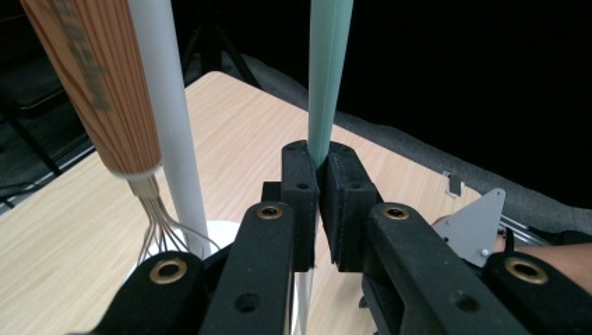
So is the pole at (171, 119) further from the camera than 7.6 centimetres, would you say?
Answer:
yes
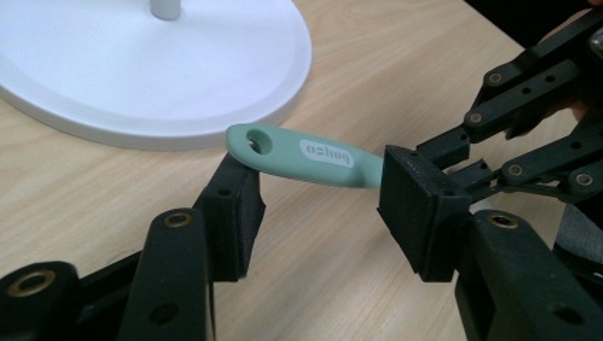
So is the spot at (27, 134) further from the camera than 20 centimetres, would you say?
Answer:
no
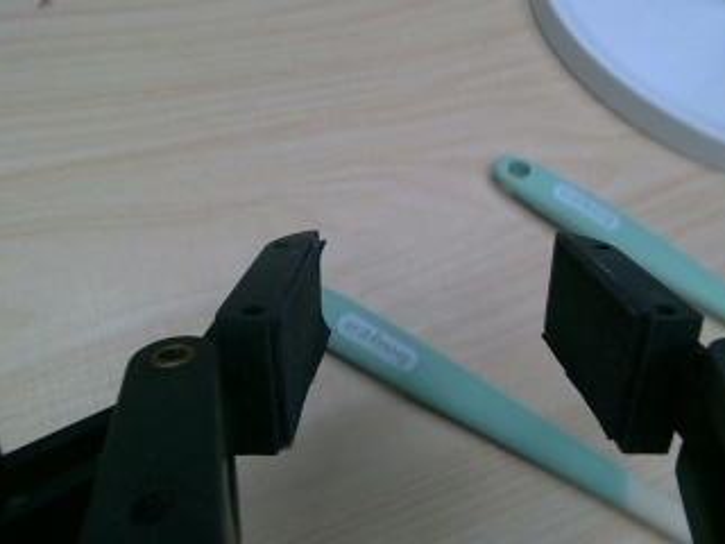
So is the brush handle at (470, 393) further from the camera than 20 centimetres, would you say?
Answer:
no
